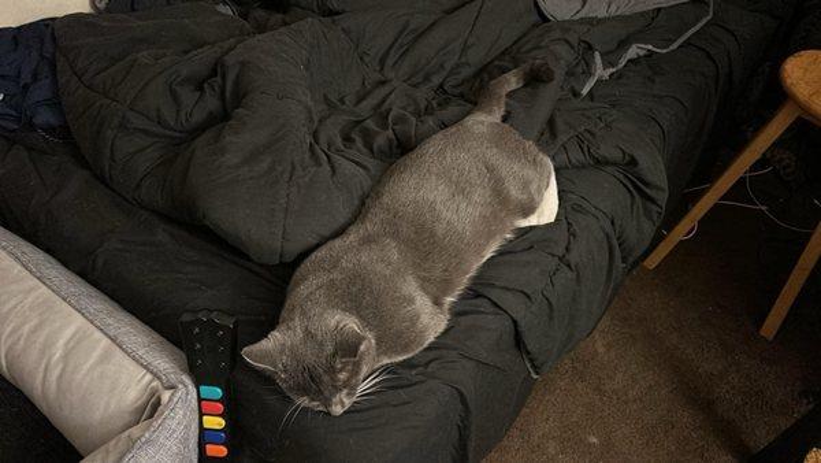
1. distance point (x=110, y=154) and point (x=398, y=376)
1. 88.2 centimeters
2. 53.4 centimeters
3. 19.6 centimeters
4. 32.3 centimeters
2
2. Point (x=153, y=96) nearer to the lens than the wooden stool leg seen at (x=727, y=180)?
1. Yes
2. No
1
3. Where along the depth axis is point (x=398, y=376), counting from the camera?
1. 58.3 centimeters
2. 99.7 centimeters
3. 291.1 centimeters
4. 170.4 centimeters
2
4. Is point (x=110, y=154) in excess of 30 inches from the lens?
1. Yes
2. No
1
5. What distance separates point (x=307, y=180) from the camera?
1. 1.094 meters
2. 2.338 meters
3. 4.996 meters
1
